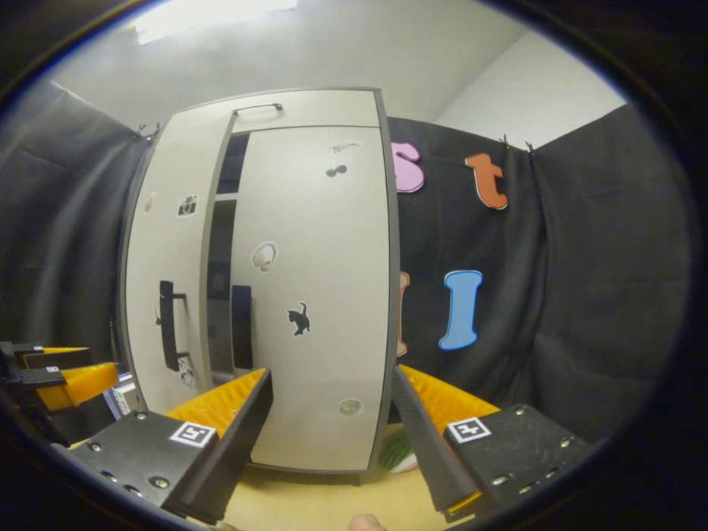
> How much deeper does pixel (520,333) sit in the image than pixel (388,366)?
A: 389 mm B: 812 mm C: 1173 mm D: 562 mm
A: 389 mm
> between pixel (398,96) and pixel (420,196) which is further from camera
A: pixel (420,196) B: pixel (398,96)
B: pixel (398,96)
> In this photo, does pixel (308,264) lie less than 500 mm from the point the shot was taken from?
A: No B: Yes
B: Yes
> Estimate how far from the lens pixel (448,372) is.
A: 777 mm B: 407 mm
A: 777 mm
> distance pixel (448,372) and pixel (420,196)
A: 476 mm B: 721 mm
B: 721 mm
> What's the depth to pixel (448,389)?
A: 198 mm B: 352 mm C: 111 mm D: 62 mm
C: 111 mm
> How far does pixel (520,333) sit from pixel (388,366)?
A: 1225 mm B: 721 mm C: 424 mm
B: 721 mm
